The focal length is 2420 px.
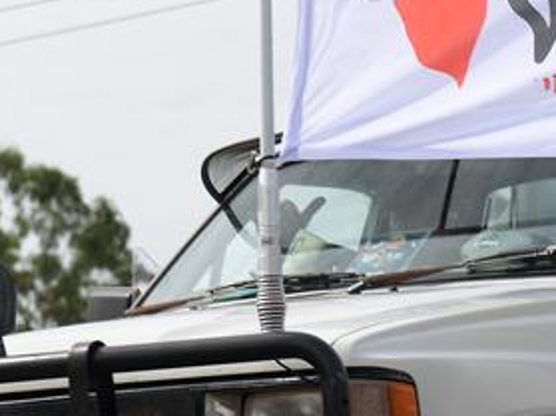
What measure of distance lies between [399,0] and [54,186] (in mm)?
31225

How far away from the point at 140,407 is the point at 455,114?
1.12 meters

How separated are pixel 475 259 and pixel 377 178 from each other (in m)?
0.57

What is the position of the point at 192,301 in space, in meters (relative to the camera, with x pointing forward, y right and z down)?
(6.76, -0.24, 0.26)

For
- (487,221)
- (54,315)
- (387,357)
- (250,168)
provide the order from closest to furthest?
1. (387,357)
2. (487,221)
3. (250,168)
4. (54,315)

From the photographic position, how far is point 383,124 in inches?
234

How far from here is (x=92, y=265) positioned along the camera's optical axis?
37.2 m

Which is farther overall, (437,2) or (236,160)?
(236,160)

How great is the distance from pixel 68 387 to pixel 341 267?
3.97 feet

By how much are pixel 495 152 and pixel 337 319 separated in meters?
0.64

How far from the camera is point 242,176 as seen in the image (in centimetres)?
754

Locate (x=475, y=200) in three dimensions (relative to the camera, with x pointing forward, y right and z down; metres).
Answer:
(6.38, 0.52, -0.02)

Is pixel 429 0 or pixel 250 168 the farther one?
pixel 250 168

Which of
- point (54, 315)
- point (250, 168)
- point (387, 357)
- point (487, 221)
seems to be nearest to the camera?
point (387, 357)

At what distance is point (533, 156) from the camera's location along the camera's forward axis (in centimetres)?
588

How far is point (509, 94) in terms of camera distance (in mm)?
5969

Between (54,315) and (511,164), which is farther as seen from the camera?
(54,315)

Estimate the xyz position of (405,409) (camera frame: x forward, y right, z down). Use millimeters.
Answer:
(5241, 276, 436)

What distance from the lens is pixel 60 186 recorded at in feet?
122

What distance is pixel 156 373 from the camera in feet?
18.0

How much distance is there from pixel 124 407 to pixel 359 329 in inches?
22.1

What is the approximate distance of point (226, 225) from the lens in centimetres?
732

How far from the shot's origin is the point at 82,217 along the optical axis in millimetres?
37533
